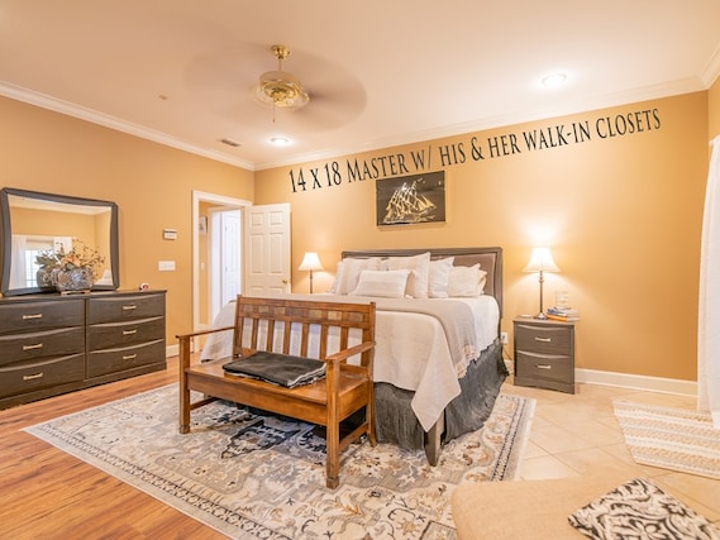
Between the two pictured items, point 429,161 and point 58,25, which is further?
point 429,161

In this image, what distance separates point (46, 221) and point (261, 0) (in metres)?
2.98

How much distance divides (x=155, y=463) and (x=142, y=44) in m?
2.86

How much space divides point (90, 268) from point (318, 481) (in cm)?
327

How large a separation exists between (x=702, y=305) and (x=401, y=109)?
122 inches

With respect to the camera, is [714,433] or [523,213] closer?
[714,433]

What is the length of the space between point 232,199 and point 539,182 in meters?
4.17

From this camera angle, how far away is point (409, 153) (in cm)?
445

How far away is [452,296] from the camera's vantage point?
3633 millimetres

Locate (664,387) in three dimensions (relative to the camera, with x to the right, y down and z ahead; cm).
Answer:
(276, 106, 318)

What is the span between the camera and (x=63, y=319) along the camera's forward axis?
325cm

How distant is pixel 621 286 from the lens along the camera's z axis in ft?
11.0

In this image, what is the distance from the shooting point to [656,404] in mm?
2916

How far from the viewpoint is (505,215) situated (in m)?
3.87

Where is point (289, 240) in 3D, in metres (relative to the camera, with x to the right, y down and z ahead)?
(-1.03, -0.43, 5.25)

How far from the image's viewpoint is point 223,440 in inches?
93.1

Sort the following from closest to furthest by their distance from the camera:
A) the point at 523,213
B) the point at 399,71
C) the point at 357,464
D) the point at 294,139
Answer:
the point at 357,464 < the point at 399,71 < the point at 523,213 < the point at 294,139

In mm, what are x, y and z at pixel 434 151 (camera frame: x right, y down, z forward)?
(908, -1441, 4293)

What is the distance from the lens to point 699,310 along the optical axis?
2769mm

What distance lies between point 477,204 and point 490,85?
127cm

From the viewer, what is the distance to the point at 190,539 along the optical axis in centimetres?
152

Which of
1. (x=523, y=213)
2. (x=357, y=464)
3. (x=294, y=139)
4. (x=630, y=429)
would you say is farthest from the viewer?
(x=294, y=139)

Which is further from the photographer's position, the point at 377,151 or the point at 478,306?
the point at 377,151
